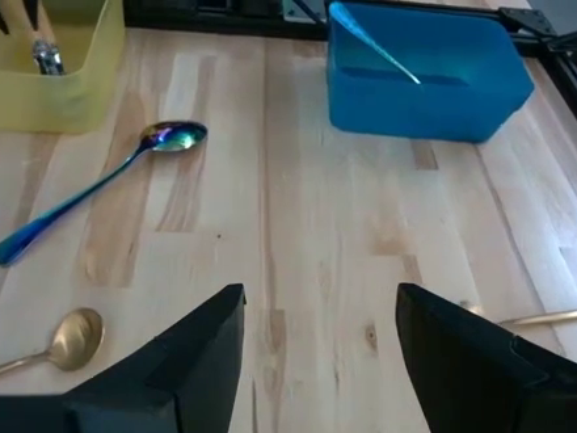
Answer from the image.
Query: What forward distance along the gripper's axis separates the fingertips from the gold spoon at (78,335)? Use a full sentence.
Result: The axial distance from the jaws to the gold spoon at (78,335) is 14 centimeters.
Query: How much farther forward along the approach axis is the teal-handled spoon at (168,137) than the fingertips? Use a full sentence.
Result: In the pointing direction, the distance still to close between the jaws and the teal-handled spoon at (168,137) is 28 centimeters.
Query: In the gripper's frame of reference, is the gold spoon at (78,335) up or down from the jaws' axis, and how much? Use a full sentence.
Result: Aligning the fingers with the gold spoon at (78,335), as seen in the wrist camera, takes a vertical move of 10 centimeters down.
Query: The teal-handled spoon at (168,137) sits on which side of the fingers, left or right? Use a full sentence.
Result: Measured against the claw, the teal-handled spoon at (168,137) lies left.
